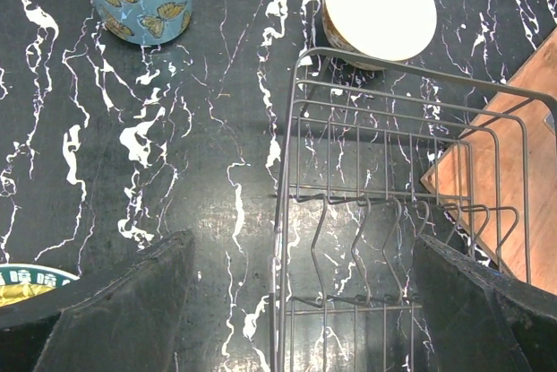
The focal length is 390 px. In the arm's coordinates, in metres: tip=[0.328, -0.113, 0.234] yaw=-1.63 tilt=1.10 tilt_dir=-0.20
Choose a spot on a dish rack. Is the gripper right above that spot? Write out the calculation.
Dish rack: pixel (369, 134)
Where the gripper would land: (242, 261)
Gap right in the image ≈ 0.127 m
Gap up in the image ≈ 0.134 m
Image right, in the arm's axes = (cos(yaw), sin(yaw)) = (cos(-1.63), sin(-1.63)) = (-0.059, -0.998)
Image up, in the arm's axes = (-sin(yaw), cos(yaw)) = (0.998, -0.059)
Move = gap right * image right + gap up * image up = 0.127 * (-0.059, -0.998) + 0.134 * (0.998, -0.059) = (0.126, -0.135) m
Goal = tip + move = (0.328, -0.113) + (0.126, -0.135) = (0.454, -0.248) m
Length of the move = sqrt(0.126^2 + (-0.135)^2) = 0.185 m
Lined up (within 0.02 m)? 0.185 >= 0.02, so no
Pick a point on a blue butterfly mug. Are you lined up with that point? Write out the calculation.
Blue butterfly mug: pixel (142, 4)
Where the gripper would land: (242, 261)
Gap right in the image ≈ -0.093 m
Gap up in the image ≈ 0.195 m
Image right, in the arm's axes = (cos(yaw), sin(yaw)) = (cos(-1.63), sin(-1.63)) = (-0.059, -0.998)
Image up, in the arm's axes = (-sin(yaw), cos(yaw)) = (0.998, -0.059)
Move = gap right * image right + gap up * image up = -0.093 * (-0.059, -0.998) + 0.195 * (0.998, -0.059) = (0.200, 0.081) m
Goal = tip + move = (0.328, -0.113) + (0.200, 0.081) = (0.528, -0.032) m
Length of the move = sqrt(0.200^2 + 0.081^2) = 0.216 m
Lined up (within 0.02 m)? 0.216 >= 0.02, so no
